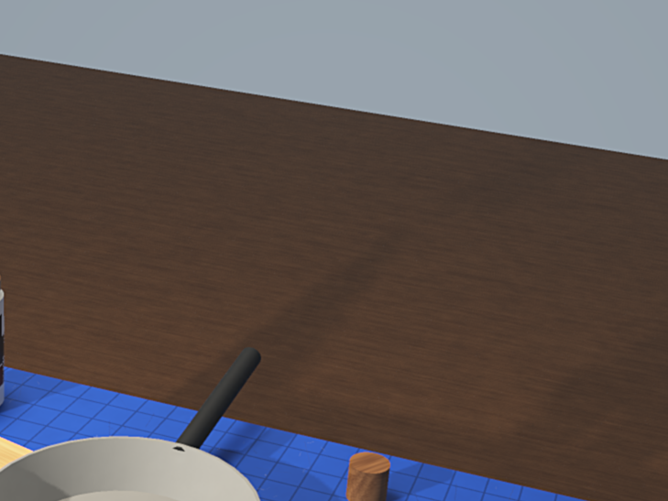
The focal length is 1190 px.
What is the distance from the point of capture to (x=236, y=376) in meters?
1.185

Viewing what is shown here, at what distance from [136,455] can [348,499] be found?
0.202 m

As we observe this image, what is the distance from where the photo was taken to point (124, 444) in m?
1.091

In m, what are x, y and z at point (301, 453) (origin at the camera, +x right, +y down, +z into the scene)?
(-0.033, 0.203, 1.184)

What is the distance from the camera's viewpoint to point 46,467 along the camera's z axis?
1058 mm

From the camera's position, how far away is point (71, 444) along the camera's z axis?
3.529 feet

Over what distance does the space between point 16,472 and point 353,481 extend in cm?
30.3

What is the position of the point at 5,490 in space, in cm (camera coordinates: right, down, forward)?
(-28.2, 20.6, 101.8)

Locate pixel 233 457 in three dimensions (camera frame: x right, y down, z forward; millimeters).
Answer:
(-99, 203, 1165)

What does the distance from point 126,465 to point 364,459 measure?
0.220 m

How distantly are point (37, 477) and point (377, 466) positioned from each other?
30.7 centimetres

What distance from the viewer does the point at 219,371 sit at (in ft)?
9.494

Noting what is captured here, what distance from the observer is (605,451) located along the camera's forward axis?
2.696 m

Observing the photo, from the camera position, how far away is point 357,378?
292.6cm

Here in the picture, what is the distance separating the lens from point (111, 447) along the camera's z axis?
1088mm

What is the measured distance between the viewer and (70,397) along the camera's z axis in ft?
4.095

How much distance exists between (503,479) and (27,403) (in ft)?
4.957
